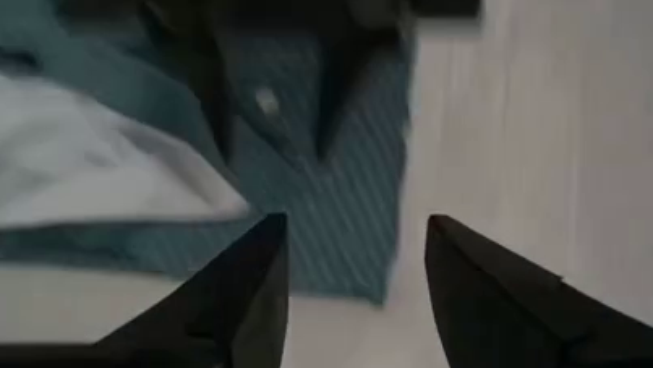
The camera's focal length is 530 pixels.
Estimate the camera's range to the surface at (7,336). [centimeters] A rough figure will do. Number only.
32
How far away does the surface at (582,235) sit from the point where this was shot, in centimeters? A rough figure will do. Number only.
33
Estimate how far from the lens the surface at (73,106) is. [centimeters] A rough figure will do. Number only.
30
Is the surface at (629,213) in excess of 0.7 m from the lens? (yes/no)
No.
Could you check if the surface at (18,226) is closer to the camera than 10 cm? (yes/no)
No.
